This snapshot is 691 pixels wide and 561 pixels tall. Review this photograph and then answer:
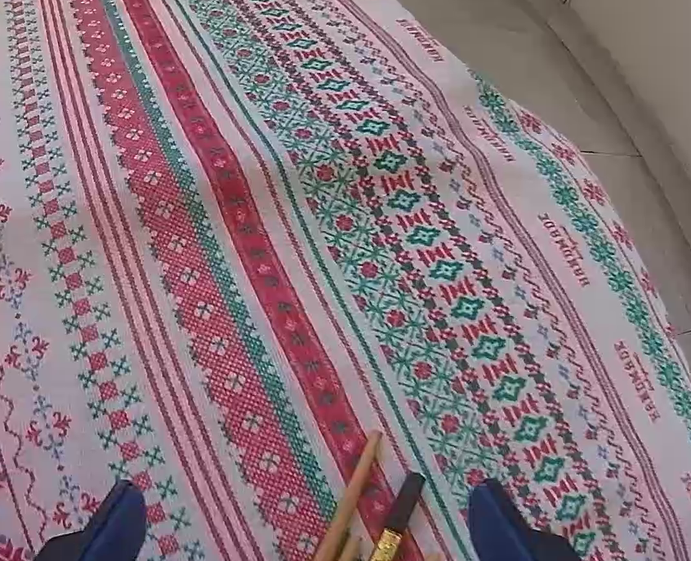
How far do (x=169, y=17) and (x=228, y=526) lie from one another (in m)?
0.252

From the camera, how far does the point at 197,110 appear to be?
20.8cm

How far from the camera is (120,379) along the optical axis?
0.513ft

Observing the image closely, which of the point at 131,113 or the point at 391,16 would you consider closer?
the point at 131,113

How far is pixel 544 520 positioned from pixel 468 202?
0.140 metres

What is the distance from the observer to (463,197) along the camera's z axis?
0.740 feet

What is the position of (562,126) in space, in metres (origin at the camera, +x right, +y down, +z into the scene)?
(0.330, -0.243, 0.697)

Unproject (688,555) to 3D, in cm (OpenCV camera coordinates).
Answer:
(16.2, 11.6, 16.5)

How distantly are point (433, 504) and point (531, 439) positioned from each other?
0.048 m

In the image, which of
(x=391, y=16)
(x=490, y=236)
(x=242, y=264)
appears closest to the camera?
(x=242, y=264)

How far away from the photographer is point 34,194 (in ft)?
0.568

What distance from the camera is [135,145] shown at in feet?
0.630

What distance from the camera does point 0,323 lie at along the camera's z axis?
0.508 ft

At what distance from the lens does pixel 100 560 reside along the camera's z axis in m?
0.072

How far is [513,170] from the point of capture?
0.238m

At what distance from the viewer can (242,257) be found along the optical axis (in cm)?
18.7

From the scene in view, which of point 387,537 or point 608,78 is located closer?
point 387,537

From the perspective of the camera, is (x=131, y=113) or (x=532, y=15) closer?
(x=131, y=113)

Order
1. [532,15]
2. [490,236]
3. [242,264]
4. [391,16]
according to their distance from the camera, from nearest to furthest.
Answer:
[242,264] → [490,236] → [391,16] → [532,15]

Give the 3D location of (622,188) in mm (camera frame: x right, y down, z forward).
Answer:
(416, -152, 670)

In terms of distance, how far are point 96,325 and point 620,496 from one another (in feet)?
0.714

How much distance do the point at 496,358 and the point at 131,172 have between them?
0.531ft

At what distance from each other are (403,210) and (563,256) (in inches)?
3.16
